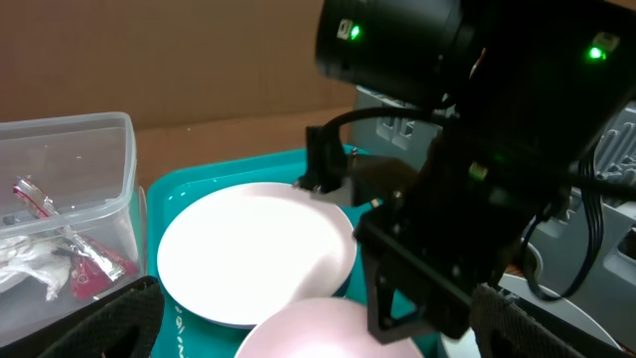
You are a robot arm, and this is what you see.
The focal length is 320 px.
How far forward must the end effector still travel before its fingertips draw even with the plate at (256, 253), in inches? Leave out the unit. 7.2
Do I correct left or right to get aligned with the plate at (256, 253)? left
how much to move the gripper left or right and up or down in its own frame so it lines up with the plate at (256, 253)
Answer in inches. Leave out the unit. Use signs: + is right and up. [-2.4, -5.2]
